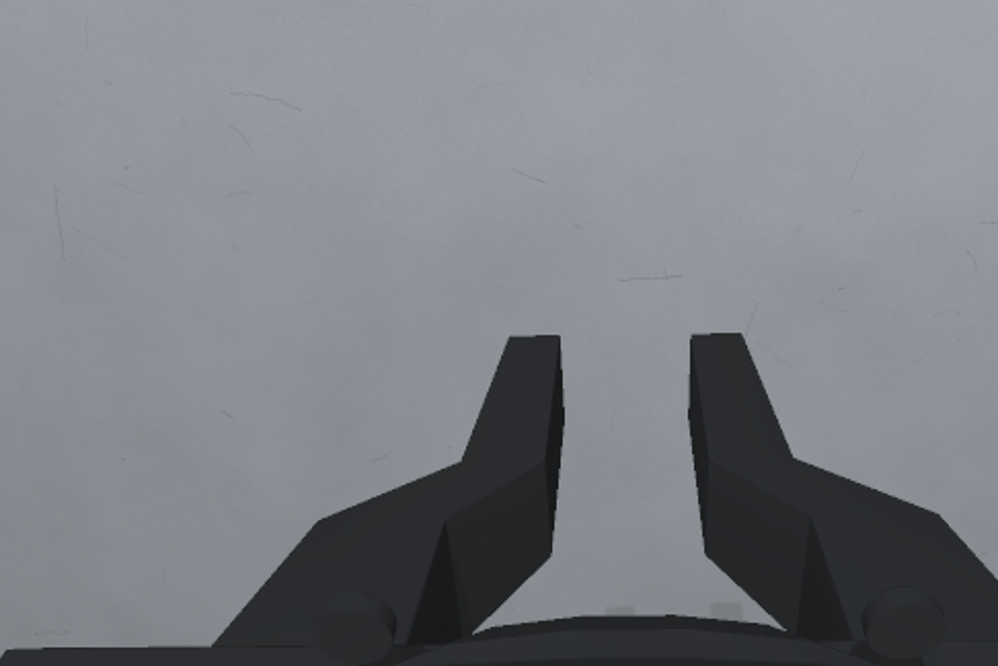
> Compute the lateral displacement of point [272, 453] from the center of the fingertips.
Left: 8.9 cm.
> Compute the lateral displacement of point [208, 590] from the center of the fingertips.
Left: 11.8 cm.
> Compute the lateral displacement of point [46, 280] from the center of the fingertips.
Left: 13.2 cm.
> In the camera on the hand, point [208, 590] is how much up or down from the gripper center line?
Down: 12.7 cm.
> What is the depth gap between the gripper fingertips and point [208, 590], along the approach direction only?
7.4 cm.
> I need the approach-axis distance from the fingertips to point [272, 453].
7.2 cm.
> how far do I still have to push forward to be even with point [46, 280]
7.4 cm.
